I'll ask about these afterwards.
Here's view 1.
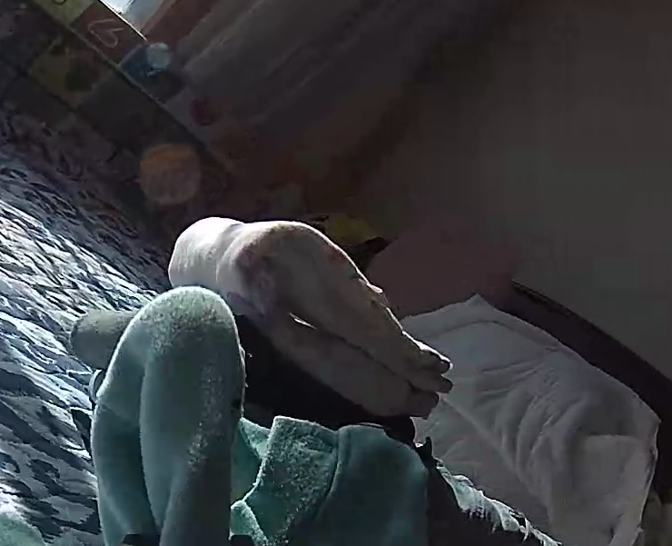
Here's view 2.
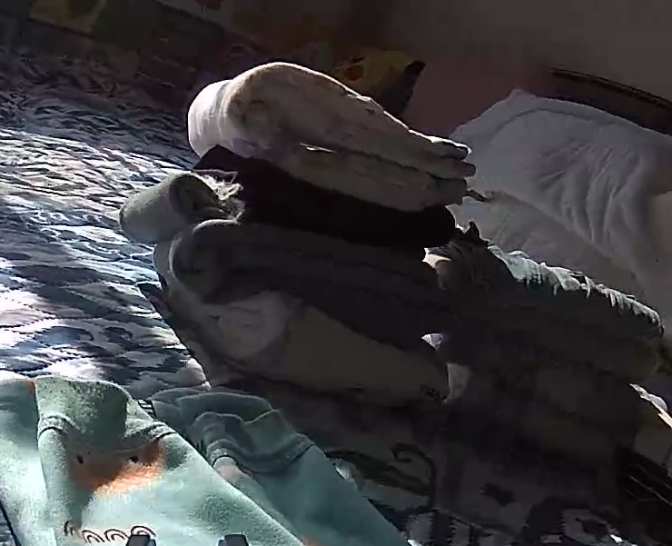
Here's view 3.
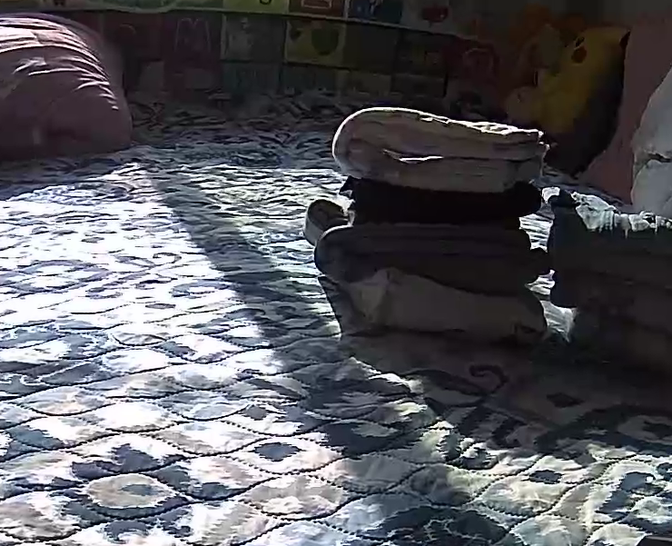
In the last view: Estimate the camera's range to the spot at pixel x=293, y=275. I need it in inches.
31.4 inches.
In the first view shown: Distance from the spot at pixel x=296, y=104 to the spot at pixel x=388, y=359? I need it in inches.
57.9 inches.
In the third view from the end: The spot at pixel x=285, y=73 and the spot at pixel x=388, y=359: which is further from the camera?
The spot at pixel x=285, y=73.
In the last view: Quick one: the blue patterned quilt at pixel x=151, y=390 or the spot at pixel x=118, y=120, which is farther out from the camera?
The spot at pixel x=118, y=120.
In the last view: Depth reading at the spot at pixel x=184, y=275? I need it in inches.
30.1 inches.
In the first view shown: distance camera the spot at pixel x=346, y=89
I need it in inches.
77.1 inches.
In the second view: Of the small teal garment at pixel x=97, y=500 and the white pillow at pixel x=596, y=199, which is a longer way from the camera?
The white pillow.
